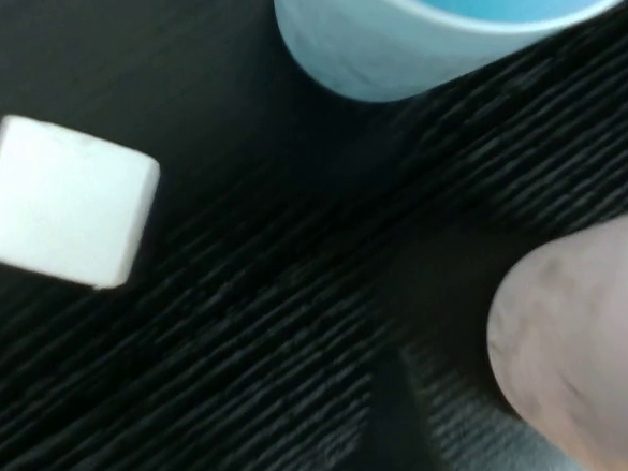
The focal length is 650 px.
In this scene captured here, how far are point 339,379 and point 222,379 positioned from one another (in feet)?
0.113

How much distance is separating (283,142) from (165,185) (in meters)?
0.039

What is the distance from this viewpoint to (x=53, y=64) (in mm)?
194

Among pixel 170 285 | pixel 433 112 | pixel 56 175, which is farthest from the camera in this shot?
pixel 433 112

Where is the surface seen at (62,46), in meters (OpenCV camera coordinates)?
(-0.075, -0.056, 0.195)

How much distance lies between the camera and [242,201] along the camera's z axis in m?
0.197

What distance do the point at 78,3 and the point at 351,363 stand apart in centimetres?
13.6

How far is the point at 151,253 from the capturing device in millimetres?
190

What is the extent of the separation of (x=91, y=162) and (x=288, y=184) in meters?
0.059

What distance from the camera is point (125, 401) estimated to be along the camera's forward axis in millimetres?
184

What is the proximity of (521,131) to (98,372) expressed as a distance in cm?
14.9

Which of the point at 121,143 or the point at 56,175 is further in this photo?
the point at 121,143

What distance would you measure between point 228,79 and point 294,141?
0.028 m

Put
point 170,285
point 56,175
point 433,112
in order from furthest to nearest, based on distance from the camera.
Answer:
point 433,112, point 170,285, point 56,175

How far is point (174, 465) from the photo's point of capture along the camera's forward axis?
18.4cm

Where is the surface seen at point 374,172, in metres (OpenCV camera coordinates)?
(0.019, -0.020, 0.204)

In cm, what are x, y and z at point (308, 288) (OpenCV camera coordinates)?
(-0.2, 1.6, 19.7)

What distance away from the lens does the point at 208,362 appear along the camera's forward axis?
0.618 ft

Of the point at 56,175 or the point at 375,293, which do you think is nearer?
the point at 56,175

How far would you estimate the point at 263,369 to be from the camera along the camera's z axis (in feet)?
0.626

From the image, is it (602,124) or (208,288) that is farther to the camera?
(602,124)

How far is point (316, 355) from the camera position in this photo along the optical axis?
0.636 feet

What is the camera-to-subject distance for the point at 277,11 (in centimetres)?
19.1
